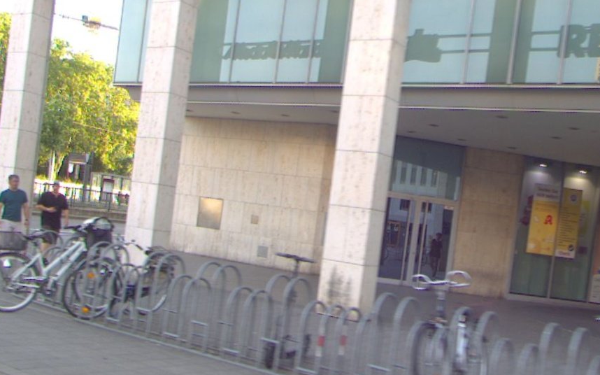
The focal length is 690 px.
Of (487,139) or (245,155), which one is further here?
(245,155)

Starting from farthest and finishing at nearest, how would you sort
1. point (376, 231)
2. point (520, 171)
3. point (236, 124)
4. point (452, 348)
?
point (236, 124) → point (520, 171) → point (376, 231) → point (452, 348)

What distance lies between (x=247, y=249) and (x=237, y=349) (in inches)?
491

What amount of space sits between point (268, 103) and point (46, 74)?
5721mm

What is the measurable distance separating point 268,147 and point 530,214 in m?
9.43

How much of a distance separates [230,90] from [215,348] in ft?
37.1

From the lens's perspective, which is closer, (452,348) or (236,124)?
(452,348)

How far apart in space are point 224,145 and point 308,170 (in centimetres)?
314

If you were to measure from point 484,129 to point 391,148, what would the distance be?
5624mm

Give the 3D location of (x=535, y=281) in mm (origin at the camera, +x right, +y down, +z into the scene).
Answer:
(8099, 3087, 22992)

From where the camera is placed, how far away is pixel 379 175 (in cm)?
1153

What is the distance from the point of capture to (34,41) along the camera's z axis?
17764mm

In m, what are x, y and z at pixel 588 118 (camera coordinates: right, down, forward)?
(5.78, -1.34, 13.55)

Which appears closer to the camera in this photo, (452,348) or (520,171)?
(452,348)

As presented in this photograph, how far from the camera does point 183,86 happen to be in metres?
14.8

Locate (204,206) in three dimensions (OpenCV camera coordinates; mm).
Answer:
(-2948, 572, 21848)

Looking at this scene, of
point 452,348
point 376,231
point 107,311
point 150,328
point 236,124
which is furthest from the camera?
point 236,124

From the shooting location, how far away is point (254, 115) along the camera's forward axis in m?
20.0

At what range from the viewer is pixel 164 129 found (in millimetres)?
14571

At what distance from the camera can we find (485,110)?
1443 centimetres

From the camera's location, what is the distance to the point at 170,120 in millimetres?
14619

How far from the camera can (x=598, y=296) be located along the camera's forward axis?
66.2ft

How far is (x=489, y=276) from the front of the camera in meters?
19.9
